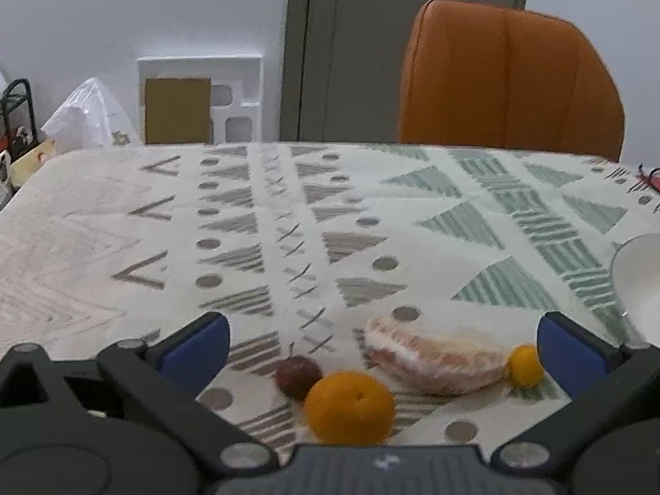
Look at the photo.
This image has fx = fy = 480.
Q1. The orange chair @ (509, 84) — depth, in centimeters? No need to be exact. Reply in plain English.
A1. The orange chair @ (509, 84) lies at roughly 79 centimeters from the camera.

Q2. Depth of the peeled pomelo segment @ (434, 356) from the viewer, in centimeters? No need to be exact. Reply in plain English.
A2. The peeled pomelo segment @ (434, 356) is at a depth of 24 centimeters.

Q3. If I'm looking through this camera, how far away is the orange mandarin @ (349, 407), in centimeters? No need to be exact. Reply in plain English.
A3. In camera coordinates, the orange mandarin @ (349, 407) has a depth of 19 centimeters.

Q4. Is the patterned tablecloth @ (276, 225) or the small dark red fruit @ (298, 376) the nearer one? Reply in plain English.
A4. The patterned tablecloth @ (276, 225) and the small dark red fruit @ (298, 376) differ in depth, and the closer of them is the small dark red fruit.

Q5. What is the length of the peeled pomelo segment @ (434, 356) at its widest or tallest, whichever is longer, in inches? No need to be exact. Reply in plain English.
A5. The maximum extent of the peeled pomelo segment @ (434, 356) is roughly 3 inches.

